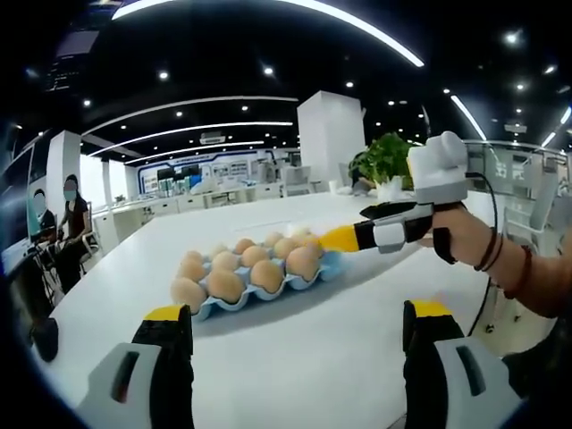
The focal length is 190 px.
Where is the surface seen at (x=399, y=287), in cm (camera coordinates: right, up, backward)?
(14.8, -9.9, -22.3)

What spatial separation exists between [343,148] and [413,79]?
7.554 feet

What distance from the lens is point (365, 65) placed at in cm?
245.9

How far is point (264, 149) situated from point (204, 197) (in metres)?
3.846

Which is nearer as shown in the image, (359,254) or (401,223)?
(401,223)

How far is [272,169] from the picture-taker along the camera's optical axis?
3.750 m

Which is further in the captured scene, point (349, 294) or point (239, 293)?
point (349, 294)

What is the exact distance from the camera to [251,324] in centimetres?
18.6

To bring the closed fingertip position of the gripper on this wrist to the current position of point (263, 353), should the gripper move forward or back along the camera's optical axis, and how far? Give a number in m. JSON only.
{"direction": "forward", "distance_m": 0.021}

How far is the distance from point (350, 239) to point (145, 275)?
1.285 feet

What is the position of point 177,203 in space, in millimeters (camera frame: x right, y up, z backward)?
(-1706, 193, -2393)

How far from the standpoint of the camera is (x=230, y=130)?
5294 mm

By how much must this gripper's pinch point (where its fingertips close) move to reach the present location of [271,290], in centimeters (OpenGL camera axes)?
(-2.4, -3.4, -8.2)

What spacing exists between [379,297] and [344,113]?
418.0cm

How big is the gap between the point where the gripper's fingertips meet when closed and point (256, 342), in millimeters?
92

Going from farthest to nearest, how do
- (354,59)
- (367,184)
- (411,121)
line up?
(411,121)
(354,59)
(367,184)

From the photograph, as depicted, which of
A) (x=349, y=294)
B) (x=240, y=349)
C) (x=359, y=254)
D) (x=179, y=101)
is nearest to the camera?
(x=240, y=349)

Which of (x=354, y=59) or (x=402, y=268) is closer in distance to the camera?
(x=402, y=268)

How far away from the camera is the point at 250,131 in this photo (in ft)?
18.026

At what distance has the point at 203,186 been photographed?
2892 mm

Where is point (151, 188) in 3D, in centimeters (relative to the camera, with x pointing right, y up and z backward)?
(-483.4, 96.1, -504.1)

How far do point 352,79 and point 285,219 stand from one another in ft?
12.543

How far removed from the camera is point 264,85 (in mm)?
3190

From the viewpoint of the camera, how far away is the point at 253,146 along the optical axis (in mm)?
5801

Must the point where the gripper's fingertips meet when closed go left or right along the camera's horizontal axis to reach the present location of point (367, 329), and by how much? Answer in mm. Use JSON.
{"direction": "right", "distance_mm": 80}

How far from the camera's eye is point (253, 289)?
0.649 feet

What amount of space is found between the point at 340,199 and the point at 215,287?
921mm
